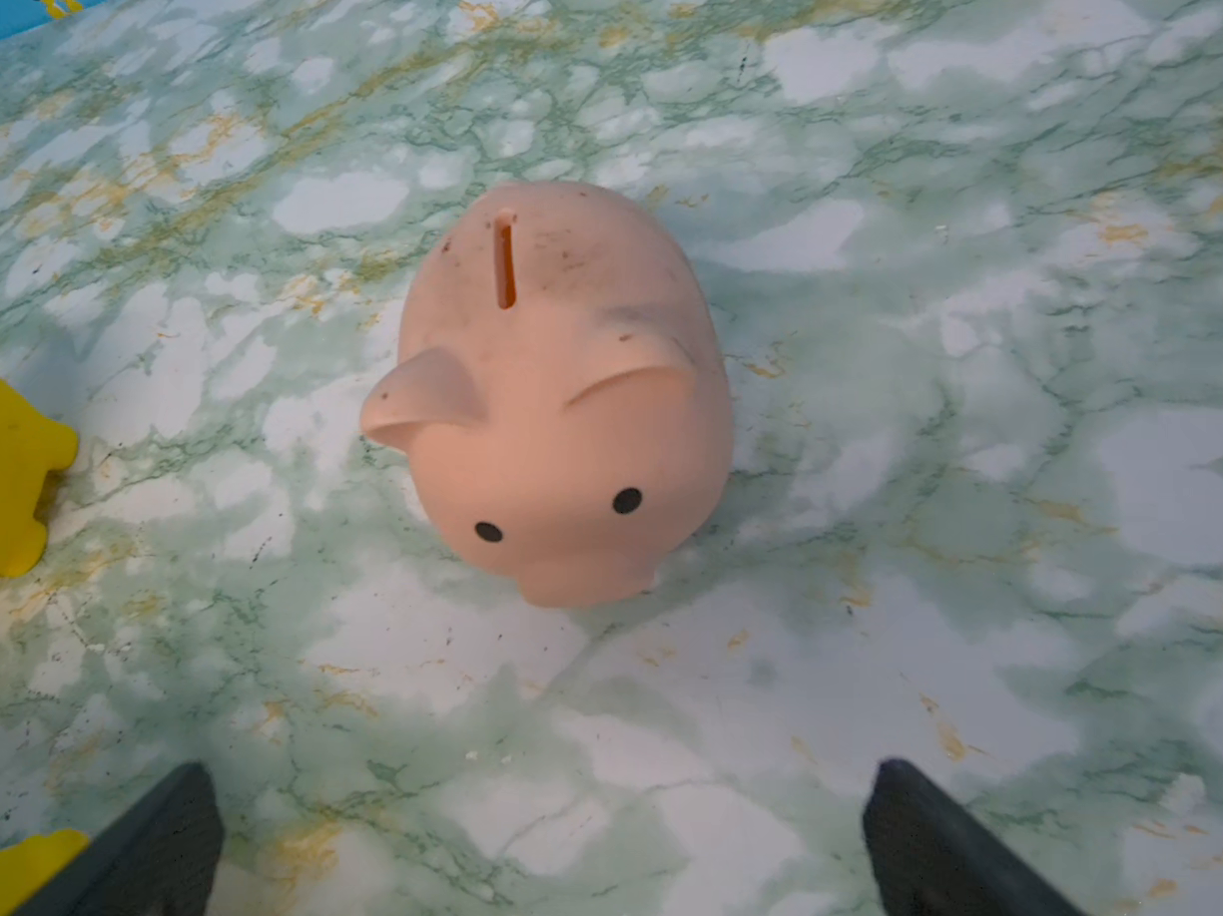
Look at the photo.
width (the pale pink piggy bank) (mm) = 101
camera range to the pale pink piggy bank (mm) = 155
